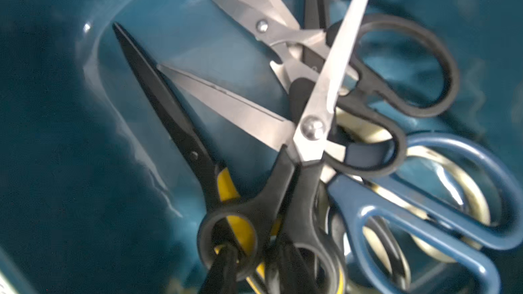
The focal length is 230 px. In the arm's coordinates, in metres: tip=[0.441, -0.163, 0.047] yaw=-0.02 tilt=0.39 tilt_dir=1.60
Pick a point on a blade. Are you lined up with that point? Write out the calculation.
Blade: pixel (260, 122)
Where the gripper would land: (254, 257)
Gap right in the image ≈ 0.003 m
Gap up in the image ≈ 0.052 m
Image right, in the arm's axes = (cos(yaw), sin(yaw)) = (cos(-0.02), sin(-0.02)) = (1.000, -0.020)
Image up, in the arm's axes = (-sin(yaw), cos(yaw)) = (0.020, 1.000)
Move = gap right × image right + gap up × image up = 0.003 × (1.000, -0.020) + 0.052 × (0.020, 1.000) = (0.004, 0.052) m
Goal = tip + move = (0.441, -0.163) + (0.004, 0.052) = (0.445, -0.111) m
Distance to move = √(0.004² + 0.052²) = 0.052 m
Lined up (within 0.02 m)? 0.052 ≥ 0.02, so no
